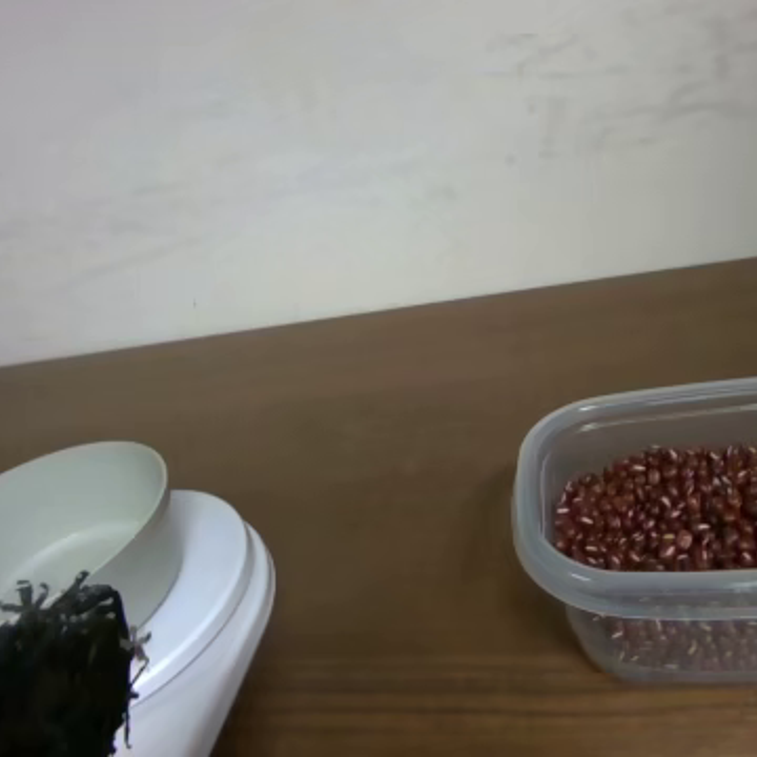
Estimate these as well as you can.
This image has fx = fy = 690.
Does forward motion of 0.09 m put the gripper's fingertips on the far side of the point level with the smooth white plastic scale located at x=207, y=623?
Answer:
No
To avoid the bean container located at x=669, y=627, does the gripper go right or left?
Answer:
Left
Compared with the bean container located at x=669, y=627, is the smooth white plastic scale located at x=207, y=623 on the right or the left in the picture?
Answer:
Left
